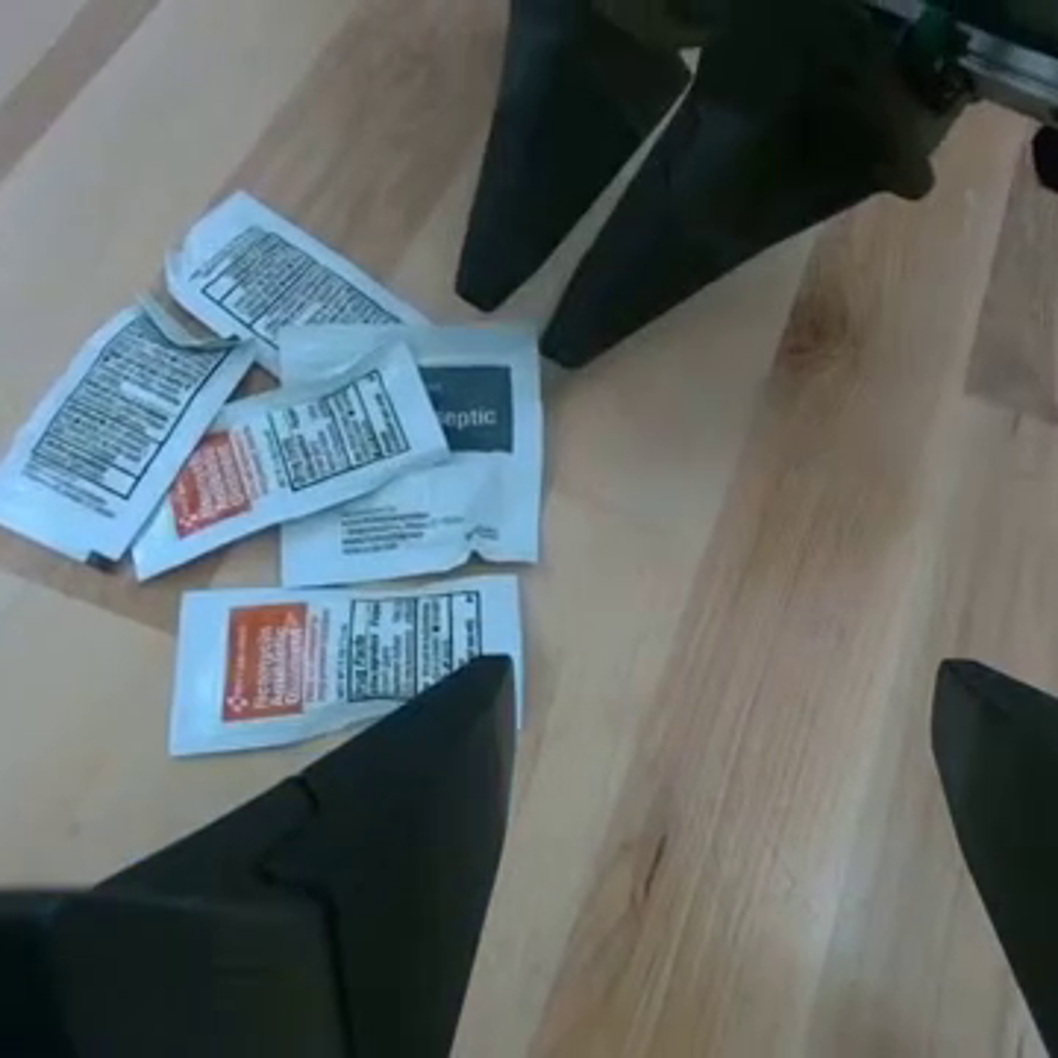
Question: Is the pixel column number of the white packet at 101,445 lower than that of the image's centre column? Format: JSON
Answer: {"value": "yes"}

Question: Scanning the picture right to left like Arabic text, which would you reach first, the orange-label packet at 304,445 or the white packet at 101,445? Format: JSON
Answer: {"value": "the orange-label packet"}

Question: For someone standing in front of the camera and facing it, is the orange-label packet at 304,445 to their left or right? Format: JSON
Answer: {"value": "right"}

